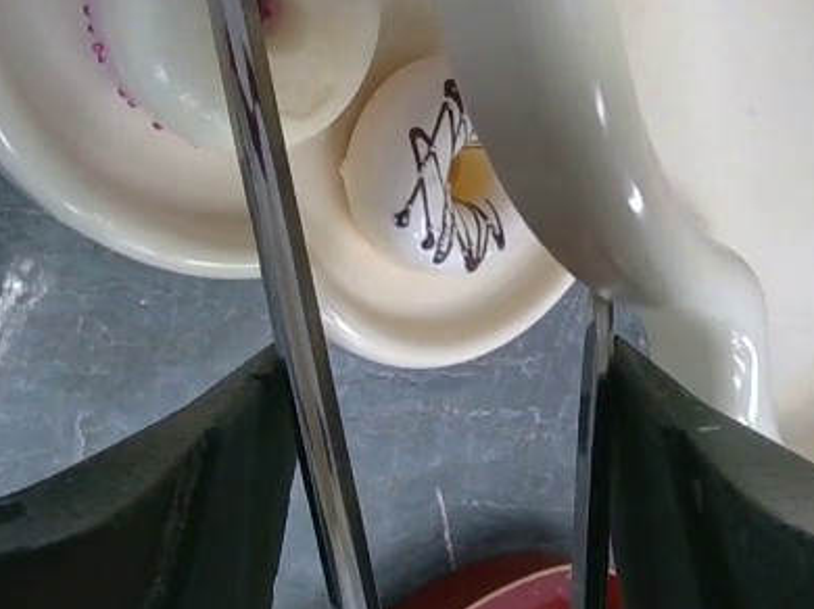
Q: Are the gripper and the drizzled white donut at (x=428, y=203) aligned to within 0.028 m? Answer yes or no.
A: No
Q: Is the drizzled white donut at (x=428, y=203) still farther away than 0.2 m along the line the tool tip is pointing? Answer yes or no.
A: No
